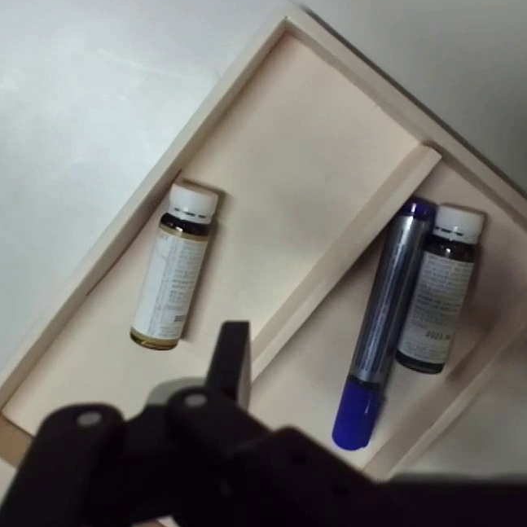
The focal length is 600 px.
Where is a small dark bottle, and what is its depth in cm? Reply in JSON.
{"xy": [449, 252], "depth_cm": 27.1}
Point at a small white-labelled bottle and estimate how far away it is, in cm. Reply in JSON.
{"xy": [185, 226], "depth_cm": 27.0}
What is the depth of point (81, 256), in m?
0.297
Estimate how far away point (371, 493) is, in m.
0.084
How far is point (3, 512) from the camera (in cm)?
8.5
